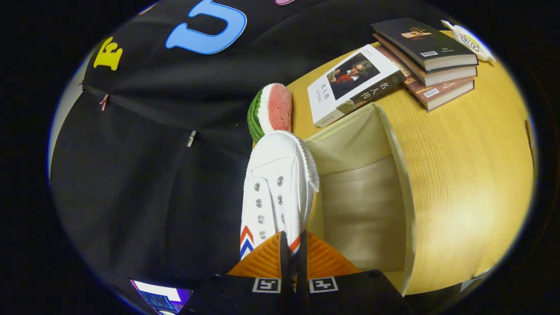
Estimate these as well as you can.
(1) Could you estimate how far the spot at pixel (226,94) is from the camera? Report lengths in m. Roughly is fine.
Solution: 0.82
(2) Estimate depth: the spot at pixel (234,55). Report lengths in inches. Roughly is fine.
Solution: 24
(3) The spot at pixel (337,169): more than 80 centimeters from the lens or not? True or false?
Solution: False
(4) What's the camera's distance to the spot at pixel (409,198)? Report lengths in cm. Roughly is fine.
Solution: 11
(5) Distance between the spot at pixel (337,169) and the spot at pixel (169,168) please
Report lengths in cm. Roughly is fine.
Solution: 94
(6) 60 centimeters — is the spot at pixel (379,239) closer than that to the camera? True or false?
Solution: True
